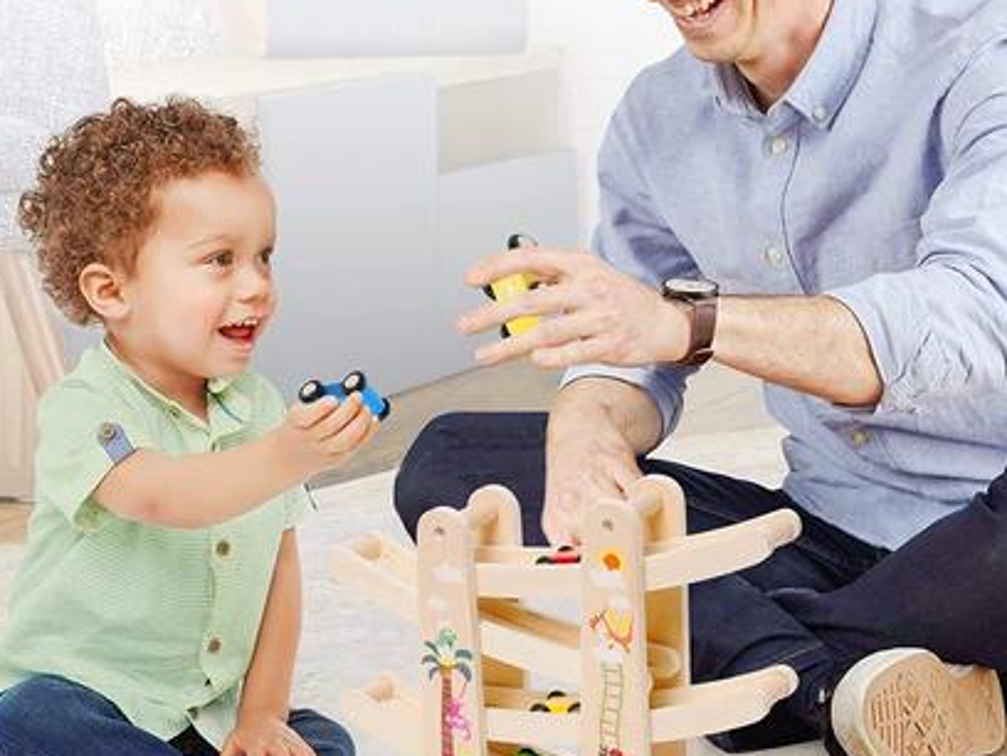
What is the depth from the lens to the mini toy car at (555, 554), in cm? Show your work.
Edge pixels: (536, 557), (579, 554)
True size across the view ≈ 2.7 cm
Size in pixels = √((579 - 536)² + (557 - 554)²) = 43 px
Focal length ≈ 3480 px
Depth = focal length × true size / size in pixels = 3480 × 2.7 / 43 = 218.5 cm
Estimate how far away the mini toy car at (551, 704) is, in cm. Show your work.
Edge pixels: (532, 703), (580, 708)
True size across the view ≈ 3.0 cm
Size in pixels = √((580 - 532)² + (708 - 703)²) = 48 px
Depth = focal length × true size / size in pixels = 3480 × 3.0 / 48 = 217.5 cm
